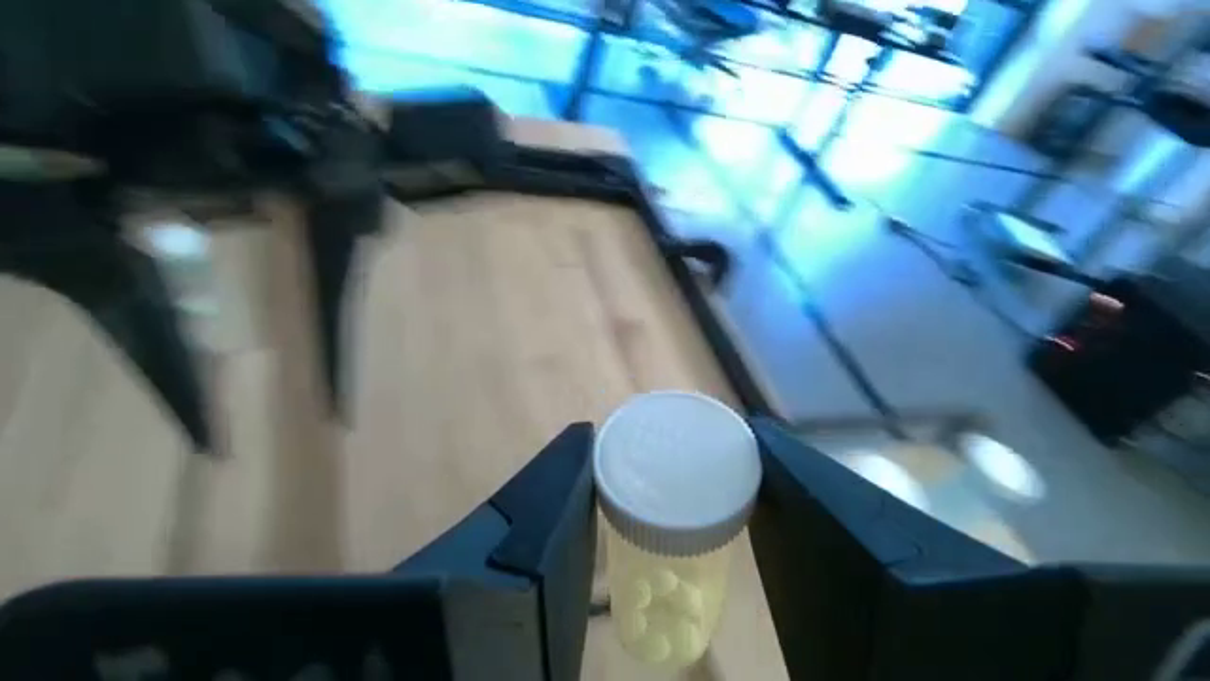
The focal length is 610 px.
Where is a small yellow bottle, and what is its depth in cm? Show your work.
Position in the image: (674, 454)
Endpoints: (608, 538), (745, 521)
Apparent span = sqrt((745 - 608)**2 + (538 - 521)**2) = 138 px
Physical span ~ 2.2 cm
Depth = focal length * physical span / apparent span = 610 * 2.2 / 138 = 9.7 cm
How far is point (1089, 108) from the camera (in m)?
3.756
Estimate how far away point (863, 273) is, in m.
2.629
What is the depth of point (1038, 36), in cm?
400.6
